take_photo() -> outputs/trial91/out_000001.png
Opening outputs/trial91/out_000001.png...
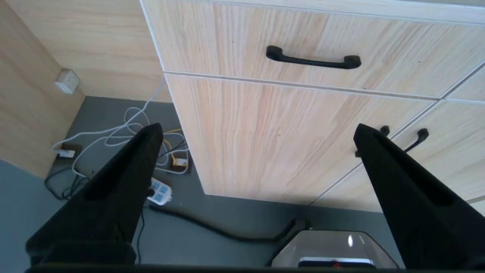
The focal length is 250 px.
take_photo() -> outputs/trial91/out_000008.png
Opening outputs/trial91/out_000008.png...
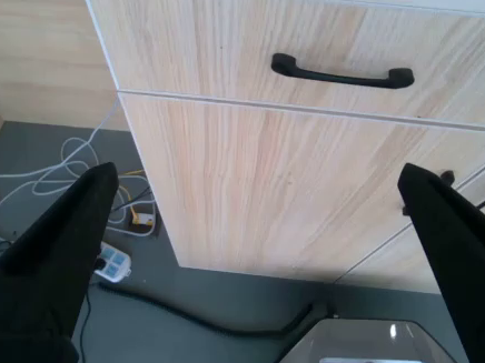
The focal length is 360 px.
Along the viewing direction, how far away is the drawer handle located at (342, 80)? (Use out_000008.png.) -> 13.1 inches
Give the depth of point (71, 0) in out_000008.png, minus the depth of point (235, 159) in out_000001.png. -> 5.0 inches
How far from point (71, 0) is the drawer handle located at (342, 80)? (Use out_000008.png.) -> 28.3 inches
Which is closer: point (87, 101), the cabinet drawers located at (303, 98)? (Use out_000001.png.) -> The cabinet drawers located at (303, 98)
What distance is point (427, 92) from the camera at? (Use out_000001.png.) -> 15.4 inches
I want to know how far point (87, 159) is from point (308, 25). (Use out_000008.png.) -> 39.4 inches
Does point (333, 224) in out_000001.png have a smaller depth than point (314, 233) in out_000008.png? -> Nope
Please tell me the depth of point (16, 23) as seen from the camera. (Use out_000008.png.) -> 34.2 inches
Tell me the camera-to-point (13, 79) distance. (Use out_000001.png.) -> 34.4 inches
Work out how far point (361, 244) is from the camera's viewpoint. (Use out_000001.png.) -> 30.8 inches
